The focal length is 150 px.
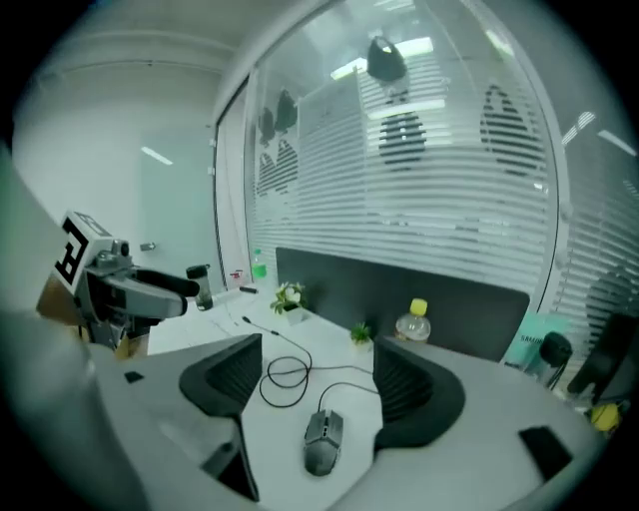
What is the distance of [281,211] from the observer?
0.674 meters

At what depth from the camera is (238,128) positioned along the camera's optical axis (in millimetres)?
1165

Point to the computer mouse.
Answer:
(321,442)

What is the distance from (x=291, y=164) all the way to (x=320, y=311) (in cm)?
62.2

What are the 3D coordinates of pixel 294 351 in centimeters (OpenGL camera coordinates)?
(-7.0, -26.0, -38.9)

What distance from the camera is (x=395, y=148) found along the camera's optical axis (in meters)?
0.323

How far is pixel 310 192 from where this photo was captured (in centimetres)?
54.6

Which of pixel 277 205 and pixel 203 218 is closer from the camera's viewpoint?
pixel 277 205

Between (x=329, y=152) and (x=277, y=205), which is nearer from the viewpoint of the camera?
(x=329, y=152)

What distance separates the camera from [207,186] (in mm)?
1301

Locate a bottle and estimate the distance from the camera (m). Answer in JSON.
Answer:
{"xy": [414, 322], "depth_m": 0.247}

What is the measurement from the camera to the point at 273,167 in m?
0.670

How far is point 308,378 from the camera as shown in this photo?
0.306 m

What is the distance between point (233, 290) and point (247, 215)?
1.475 ft

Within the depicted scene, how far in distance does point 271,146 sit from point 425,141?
70.7 cm

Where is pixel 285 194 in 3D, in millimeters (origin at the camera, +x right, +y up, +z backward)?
(-152, 299, -638)

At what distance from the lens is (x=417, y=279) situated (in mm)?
294

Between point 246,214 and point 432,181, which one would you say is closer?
point 432,181

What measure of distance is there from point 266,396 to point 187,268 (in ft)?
1.877
